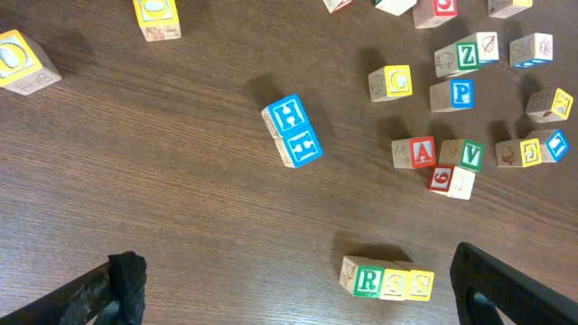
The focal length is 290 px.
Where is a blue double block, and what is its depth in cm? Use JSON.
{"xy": [287, 113], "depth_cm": 25.9}
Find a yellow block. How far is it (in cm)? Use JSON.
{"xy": [21, 63], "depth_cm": 20.3}
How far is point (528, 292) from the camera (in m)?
0.07
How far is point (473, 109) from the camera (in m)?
0.36
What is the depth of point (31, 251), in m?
0.23
